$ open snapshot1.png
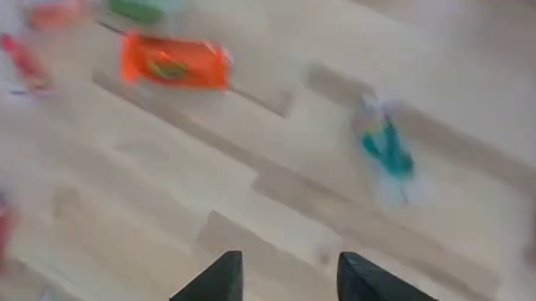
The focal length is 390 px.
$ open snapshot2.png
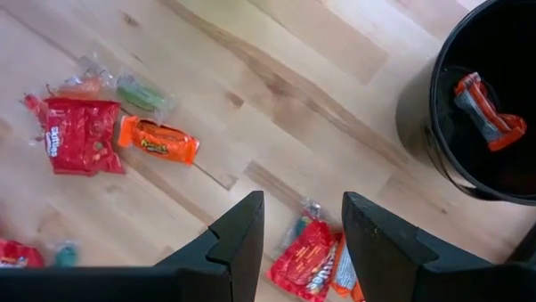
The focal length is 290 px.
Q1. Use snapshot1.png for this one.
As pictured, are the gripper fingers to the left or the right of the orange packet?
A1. right

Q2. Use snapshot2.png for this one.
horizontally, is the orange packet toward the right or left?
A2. left

